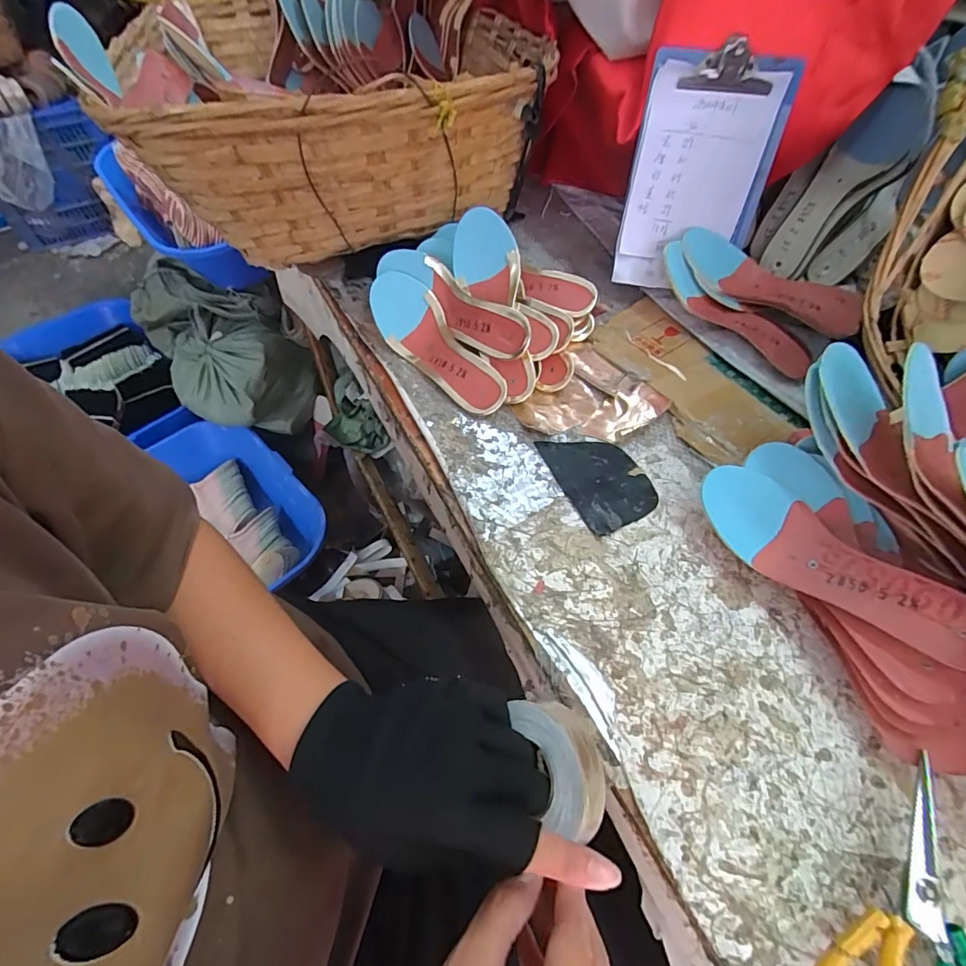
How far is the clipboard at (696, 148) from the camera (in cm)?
51.1
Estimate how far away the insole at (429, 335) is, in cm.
51.5
